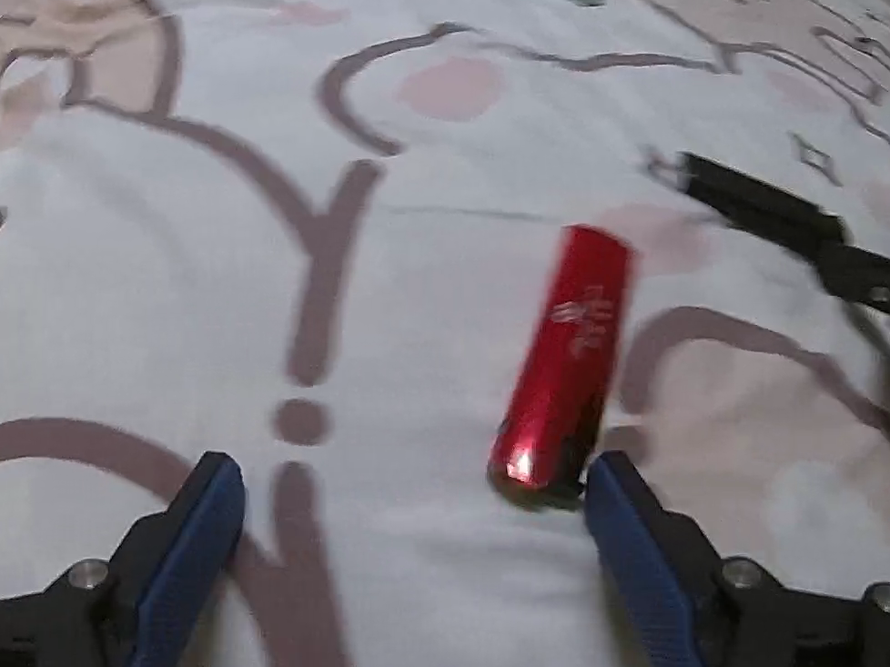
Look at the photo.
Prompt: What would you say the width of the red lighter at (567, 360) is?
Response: 2.2 cm

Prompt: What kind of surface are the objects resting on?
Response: A light printed fabric

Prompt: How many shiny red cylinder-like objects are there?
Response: One

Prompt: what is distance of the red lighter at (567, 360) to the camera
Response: 12.8 cm

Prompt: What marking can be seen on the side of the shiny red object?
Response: It has small, pale lettering or a logo on its side.

